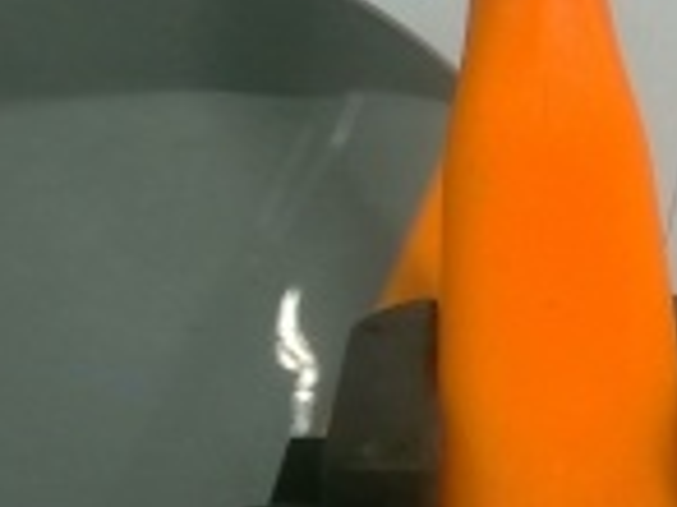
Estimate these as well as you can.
the orange brush at x=550, y=237 z-depth	9.5 cm.
the spot at pixel x=255, y=20 distance from viewpoint	19.7 cm.
the spot at pixel x=108, y=149 depth estimate	19.6 cm.
depth of the spot at pixel x=117, y=89	20.3 cm.
the spot at pixel x=439, y=435 depth estimate	8.1 cm.
depth offset the spot at pixel x=264, y=426 relative to the spot at pixel x=596, y=246	6.8 cm.
